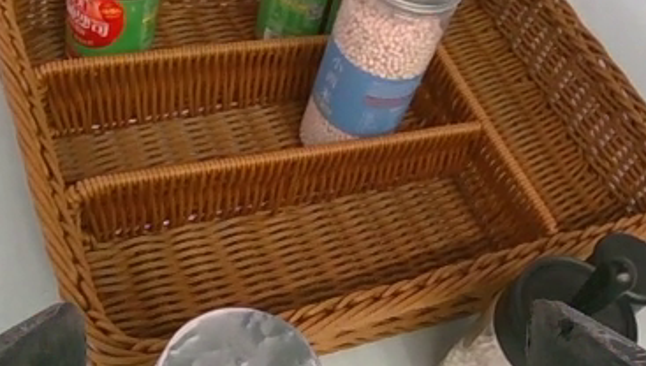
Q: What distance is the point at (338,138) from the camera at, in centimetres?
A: Close to 46.6 centimetres.
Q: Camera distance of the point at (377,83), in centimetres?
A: Around 43.0 centimetres.
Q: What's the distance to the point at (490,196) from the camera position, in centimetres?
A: Its depth is about 48.5 centimetres.
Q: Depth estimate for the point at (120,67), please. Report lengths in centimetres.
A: 43.8 centimetres, roughly.
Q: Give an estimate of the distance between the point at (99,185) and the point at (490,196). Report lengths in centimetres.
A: Roughly 24.4 centimetres in a straight line.
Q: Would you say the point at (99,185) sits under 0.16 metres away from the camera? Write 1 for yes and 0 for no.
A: 0
